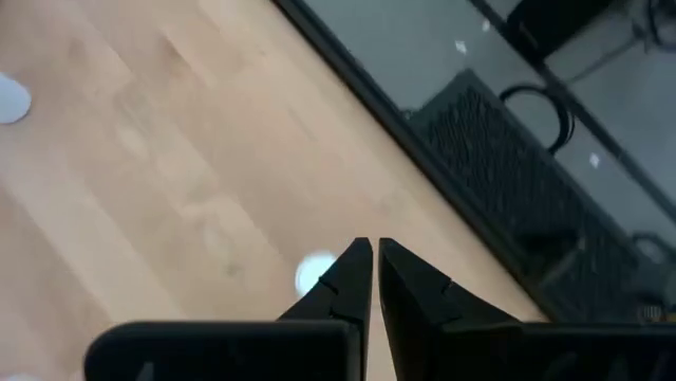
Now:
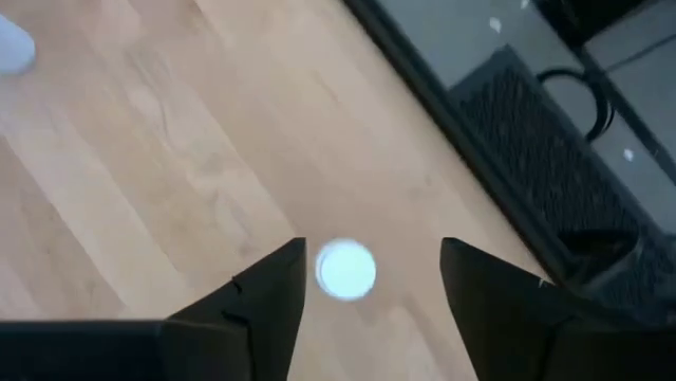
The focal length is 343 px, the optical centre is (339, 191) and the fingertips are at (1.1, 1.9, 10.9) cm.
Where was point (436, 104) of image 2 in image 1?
[399, 129]
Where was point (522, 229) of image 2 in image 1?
[483, 235]
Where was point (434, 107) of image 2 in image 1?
[397, 132]
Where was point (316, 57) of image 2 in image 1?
[289, 95]
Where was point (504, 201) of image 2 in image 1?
[466, 213]
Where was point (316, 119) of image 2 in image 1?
[291, 149]
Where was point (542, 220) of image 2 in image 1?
[500, 226]
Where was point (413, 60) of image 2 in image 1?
[374, 92]
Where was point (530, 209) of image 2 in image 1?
[489, 216]
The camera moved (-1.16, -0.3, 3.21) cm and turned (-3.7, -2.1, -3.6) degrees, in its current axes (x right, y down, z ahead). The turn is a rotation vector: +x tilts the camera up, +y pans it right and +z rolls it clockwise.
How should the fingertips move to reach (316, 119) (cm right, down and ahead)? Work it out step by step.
Same point in image 1: (291, 149)
Lens distortion: small
Without the rotation = (291, 149) rotated by (3.7, 2.1, 3.6) degrees = (307, 124)
Shift in x = 307 − 316 = -9 px, too small to triangulate
Depth by eye ≈ 30.0 cm
Right of the camera = (x − centre x) × depth / focal length = (316 − 339) × 30.0 / 343 = -2.0 cm
Down from the camera = (y − centre y) × depth / focal length = (119 − 191) × 30.0 / 343 = -6.3 cm
From the fingertips = (right, down, depth) − fingertips = (-2.0, -6.3, 30.0) − (1.1, 1.9, 10.9) = (-3.1, -8.2, 19.1) cm
Between the fingers? no
